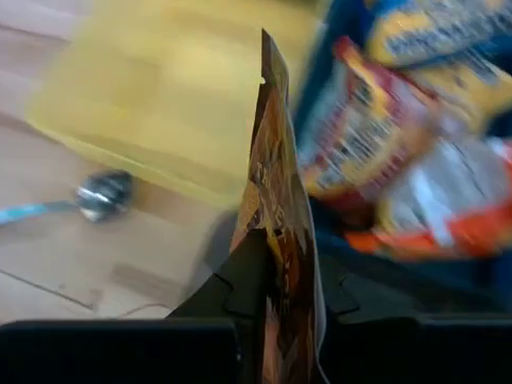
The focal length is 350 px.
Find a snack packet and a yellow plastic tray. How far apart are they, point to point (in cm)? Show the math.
Snack packet: at (473, 197), depth ≈ 18.3 cm
Yellow plastic tray: at (145, 99), depth ≈ 33.7 cm
Offset in the image plane ≈ 23.6 cm
Depth offset = 33.7 − 18.3 = 15.4 cm
Total distance = √(offset in the image plane² + depth offset²) = √(23.6² + 15.4²) = 28.2 cm
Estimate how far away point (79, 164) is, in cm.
31.7
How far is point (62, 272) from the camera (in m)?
0.29
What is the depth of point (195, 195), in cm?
30.2
